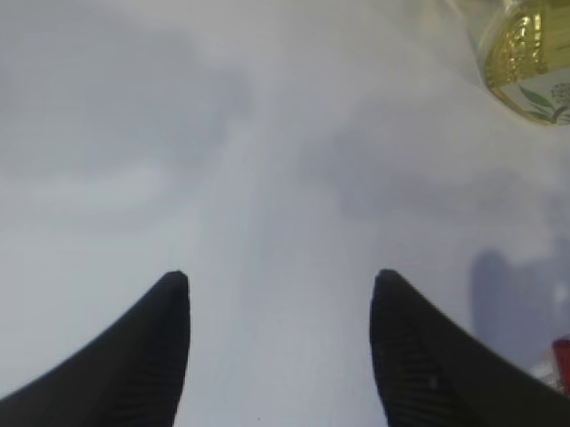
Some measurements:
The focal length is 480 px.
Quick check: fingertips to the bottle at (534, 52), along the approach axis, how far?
131 millimetres.
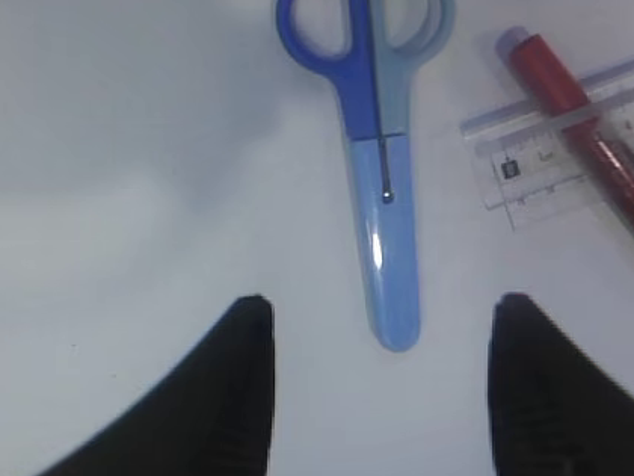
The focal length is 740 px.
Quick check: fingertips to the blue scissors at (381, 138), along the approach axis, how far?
107 millimetres.
